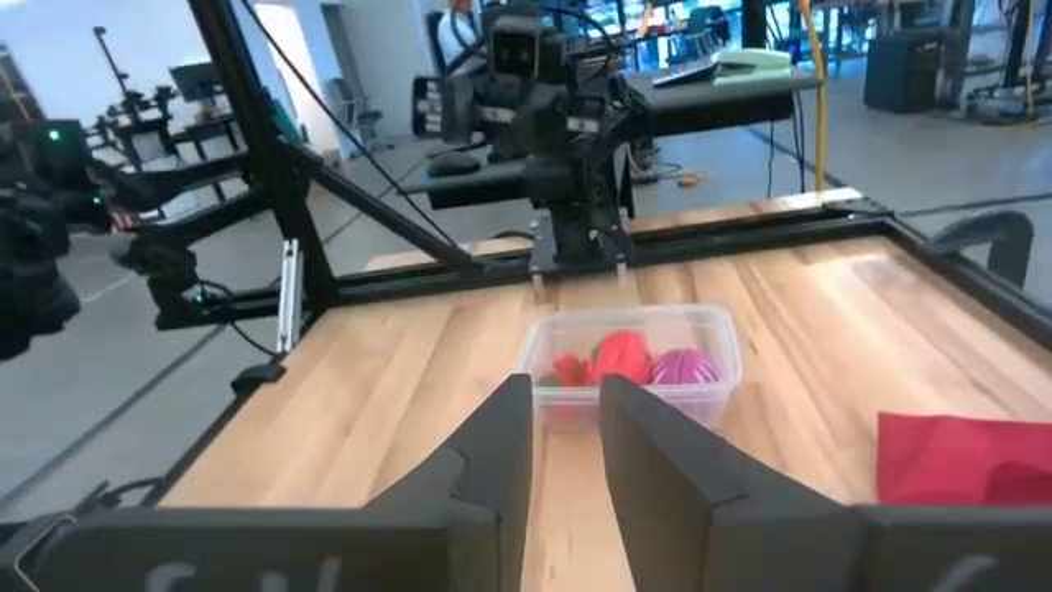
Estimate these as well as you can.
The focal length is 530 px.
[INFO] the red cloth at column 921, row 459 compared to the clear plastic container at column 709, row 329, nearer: the red cloth
